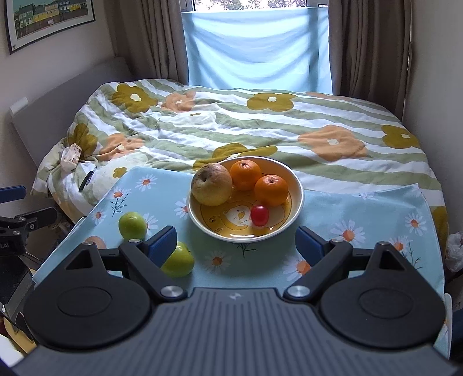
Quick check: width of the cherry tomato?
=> It's about 3 cm across.
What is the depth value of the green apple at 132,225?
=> Around 33 cm.
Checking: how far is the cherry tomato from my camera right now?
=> The depth is 34 cm.
